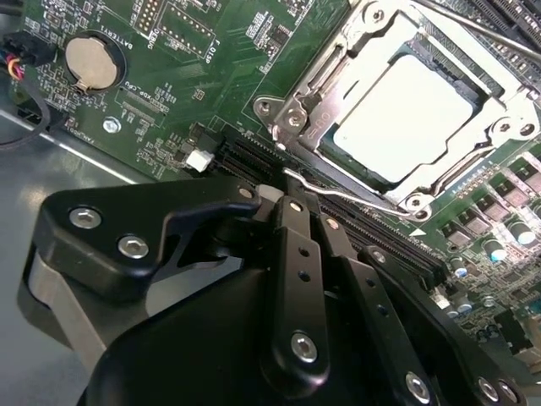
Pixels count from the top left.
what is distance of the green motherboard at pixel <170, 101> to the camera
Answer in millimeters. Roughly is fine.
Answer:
142
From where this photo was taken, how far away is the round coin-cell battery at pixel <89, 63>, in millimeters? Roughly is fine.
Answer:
129
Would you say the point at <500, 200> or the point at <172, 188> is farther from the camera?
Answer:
point at <500, 200>
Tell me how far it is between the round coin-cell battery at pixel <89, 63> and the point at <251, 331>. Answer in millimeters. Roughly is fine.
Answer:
120
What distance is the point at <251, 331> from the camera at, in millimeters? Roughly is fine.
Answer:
69
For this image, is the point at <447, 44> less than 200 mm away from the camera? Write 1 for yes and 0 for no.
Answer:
1
